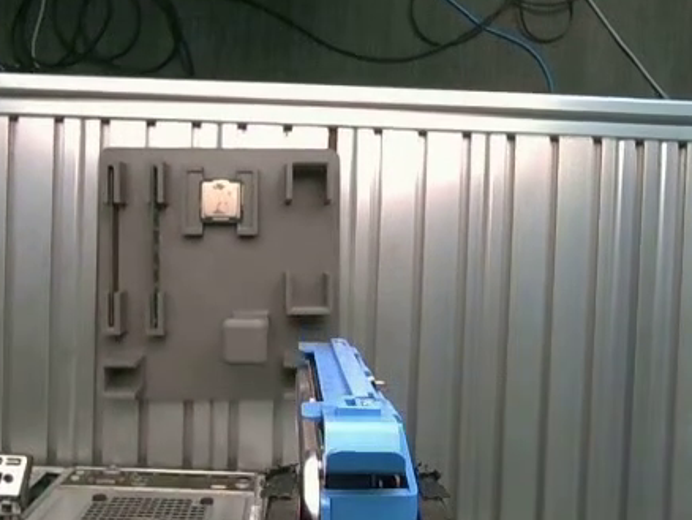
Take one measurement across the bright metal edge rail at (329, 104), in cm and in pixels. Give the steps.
Real size: about 3.5 cm
Endpoints: (328, 126), (330, 86)
Size in the image = sqrt((330 - 328)^2 + (126 - 86)^2) = 40 px
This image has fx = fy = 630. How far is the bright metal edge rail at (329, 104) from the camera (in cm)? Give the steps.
Depth = focal length * real size / size in the image = 630 * 3.5 / 40 = 55.1 cm
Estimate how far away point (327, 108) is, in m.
0.552
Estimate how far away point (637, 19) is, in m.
1.385
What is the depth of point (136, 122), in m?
0.542
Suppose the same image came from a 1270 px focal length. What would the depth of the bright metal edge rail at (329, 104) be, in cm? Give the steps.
Depth = focal length * real size / size in the image = 1270 * 3.5 / 40 = 111.1 cm
